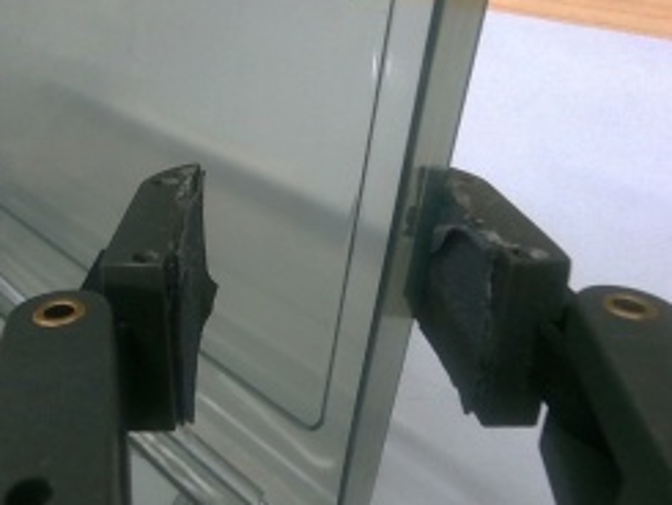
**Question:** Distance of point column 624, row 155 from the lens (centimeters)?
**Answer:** 17.5 cm.

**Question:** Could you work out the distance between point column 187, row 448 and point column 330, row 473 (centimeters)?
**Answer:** 3.6 cm.

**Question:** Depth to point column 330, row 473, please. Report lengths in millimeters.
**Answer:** 111 mm.

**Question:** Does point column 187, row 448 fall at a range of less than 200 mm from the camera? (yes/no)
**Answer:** Yes.

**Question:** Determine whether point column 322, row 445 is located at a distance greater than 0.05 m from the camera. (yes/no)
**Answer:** Yes.

